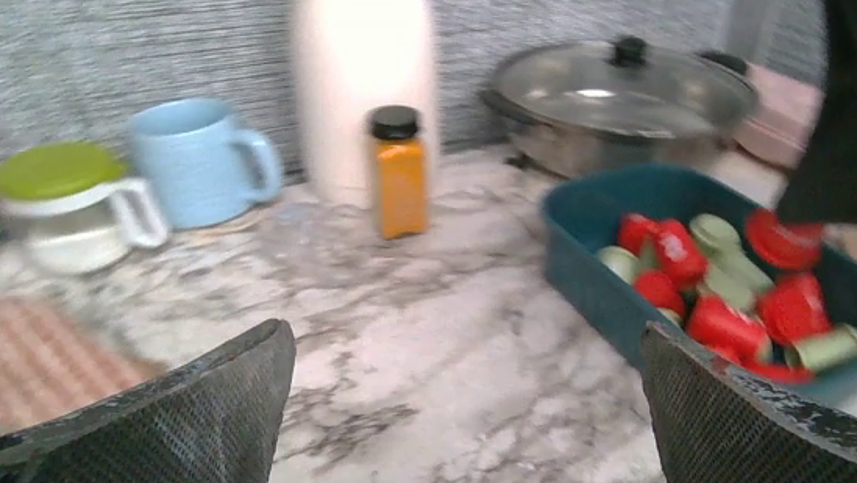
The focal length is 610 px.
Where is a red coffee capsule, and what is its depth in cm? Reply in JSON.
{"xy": [681, 258], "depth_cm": 42.4}
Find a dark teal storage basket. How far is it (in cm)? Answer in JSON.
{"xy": [584, 210], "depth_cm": 50.9}
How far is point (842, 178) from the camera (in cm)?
25.5
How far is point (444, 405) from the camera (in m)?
0.385
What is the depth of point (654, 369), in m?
0.138
